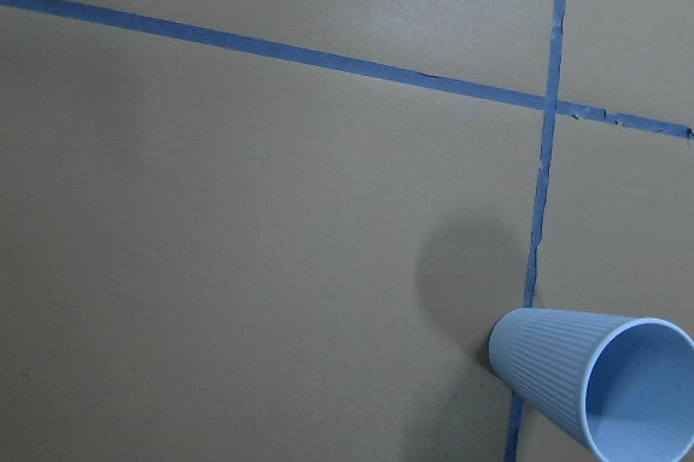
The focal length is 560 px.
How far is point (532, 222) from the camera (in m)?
0.40
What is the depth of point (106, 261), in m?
0.33
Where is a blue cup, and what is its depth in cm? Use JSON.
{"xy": [616, 379], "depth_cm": 35.3}
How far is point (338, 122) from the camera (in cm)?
36.6
